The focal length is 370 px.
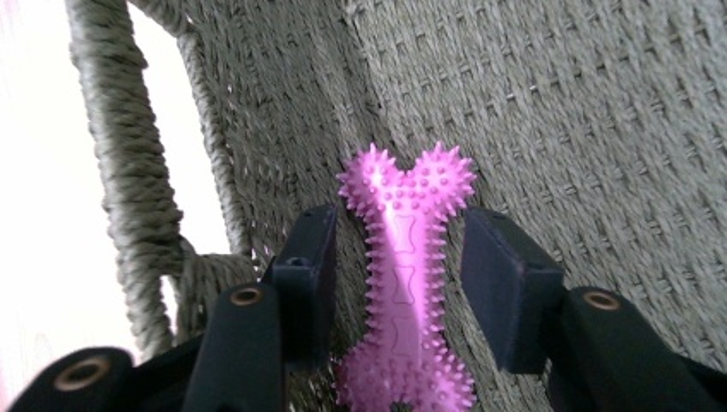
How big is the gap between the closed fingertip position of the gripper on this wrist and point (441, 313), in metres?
0.06

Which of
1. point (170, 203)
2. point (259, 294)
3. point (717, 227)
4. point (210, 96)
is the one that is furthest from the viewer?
point (717, 227)

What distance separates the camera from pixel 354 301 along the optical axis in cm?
18.2

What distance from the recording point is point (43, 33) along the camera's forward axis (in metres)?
0.24

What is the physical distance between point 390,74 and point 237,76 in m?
0.07

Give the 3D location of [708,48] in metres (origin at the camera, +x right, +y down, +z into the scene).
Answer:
(0.154, -0.070, 0.165)

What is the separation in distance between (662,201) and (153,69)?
27.5 cm

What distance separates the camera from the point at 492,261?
82 millimetres

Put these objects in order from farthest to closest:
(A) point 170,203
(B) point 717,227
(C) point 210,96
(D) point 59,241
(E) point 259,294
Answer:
(D) point 59,241
(B) point 717,227
(C) point 210,96
(A) point 170,203
(E) point 259,294

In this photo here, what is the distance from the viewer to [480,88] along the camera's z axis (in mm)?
181

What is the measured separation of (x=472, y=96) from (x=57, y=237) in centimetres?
25.4

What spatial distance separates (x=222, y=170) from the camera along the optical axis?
0.414 feet

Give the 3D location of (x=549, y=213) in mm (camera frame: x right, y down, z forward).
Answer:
(86, 4, 171)

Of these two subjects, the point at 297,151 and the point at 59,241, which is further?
the point at 59,241

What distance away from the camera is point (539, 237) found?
171 millimetres

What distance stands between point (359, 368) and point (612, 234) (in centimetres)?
12.6

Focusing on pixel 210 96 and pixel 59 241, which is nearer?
pixel 210 96

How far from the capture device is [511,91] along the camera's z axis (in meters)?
0.18

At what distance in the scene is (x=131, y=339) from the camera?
0.690ft

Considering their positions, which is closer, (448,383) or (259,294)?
(259,294)

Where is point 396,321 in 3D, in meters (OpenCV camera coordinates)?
(0.013, 0.045, 0.144)

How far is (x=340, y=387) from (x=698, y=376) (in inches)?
4.73

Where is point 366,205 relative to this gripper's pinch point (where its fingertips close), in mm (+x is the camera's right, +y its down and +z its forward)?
(-7, -7, 48)

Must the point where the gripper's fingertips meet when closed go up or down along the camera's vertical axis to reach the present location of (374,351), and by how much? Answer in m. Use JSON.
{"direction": "down", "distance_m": 0.051}

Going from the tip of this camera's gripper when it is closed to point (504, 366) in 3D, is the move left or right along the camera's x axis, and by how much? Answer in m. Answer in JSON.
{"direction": "right", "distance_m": 0.020}

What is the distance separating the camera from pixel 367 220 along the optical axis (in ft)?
0.53

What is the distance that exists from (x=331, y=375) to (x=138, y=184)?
0.368ft
